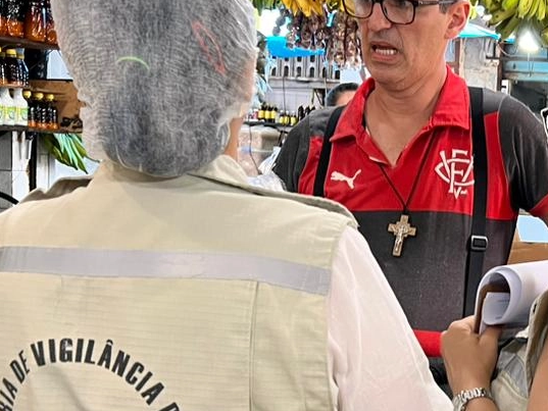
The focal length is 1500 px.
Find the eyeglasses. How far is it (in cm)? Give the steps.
Pixel: (388, 5)
Edges: (341, 3), (454, 3)
Size in pixels = 454 - 341 = 113 px
Actual size ~ 15.2 cm
Depth = focal length * actual size / size in pixels = 1500 * 15.2 / 113 = 201.8 cm
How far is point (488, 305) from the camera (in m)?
1.644
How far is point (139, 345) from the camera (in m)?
1.449
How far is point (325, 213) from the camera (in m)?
1.474
